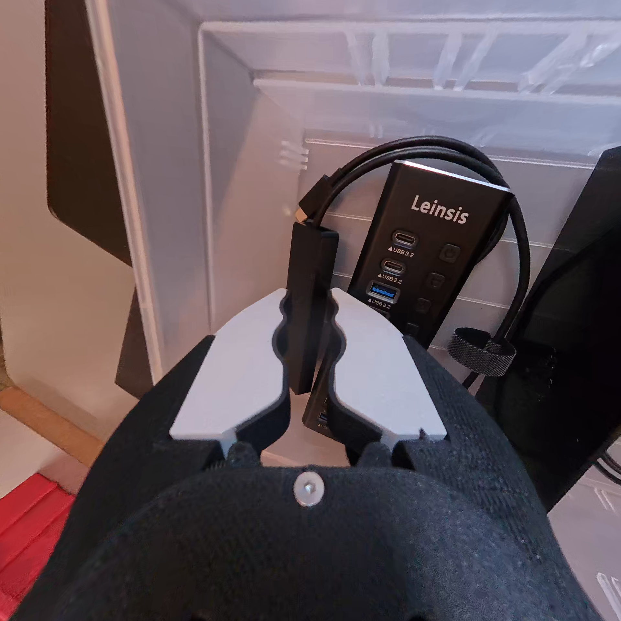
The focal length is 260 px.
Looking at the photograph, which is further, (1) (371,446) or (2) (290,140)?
(2) (290,140)

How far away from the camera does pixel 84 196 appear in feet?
0.64

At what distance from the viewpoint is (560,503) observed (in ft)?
0.55

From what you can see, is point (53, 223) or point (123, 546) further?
point (53, 223)

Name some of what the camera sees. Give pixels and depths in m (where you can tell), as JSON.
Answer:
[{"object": "clear bin", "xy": [235, 134]}, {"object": "slim black hub", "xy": [310, 265], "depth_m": 0.130}, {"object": "black divider", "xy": [571, 302], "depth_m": 0.104}, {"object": "larger black hub", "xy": [420, 255], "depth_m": 0.117}, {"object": "black cable", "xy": [437, 141]}, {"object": "dark strap", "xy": [480, 351], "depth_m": 0.126}]

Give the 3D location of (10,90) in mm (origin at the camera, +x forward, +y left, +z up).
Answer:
(176, 203, 149)

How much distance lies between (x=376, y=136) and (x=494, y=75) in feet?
0.22

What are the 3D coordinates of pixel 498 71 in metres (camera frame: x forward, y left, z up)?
(0.065, -0.047, 0.060)

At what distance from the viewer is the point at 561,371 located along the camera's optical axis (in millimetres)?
100

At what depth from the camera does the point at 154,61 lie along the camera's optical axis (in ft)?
0.20

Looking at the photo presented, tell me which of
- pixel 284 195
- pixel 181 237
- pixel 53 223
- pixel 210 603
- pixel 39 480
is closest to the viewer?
pixel 210 603

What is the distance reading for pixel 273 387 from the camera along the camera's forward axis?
7.5 centimetres

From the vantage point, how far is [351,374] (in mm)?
79

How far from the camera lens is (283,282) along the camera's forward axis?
162 mm

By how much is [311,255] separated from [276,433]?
3.25 inches

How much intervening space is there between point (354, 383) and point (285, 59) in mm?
95

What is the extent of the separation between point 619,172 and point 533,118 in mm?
38

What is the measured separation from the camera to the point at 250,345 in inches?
3.55
